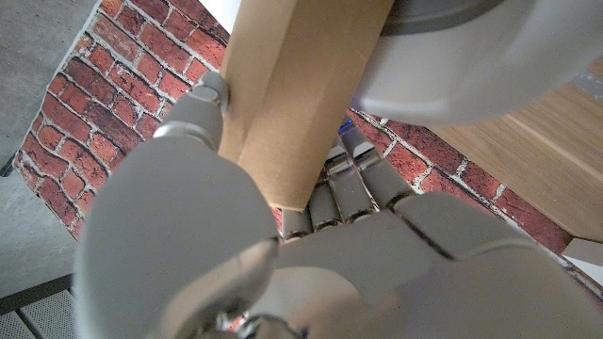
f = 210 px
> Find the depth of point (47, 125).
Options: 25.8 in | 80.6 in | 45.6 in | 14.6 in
25.8 in
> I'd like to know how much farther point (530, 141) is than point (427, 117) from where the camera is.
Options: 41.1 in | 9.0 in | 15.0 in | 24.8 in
9.0 in
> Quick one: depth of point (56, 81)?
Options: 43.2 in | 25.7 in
25.7 in
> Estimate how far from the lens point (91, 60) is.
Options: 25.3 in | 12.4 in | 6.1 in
25.3 in
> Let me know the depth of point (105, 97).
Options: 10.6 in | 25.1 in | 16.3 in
25.1 in
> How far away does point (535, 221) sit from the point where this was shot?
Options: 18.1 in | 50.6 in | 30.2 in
18.1 in
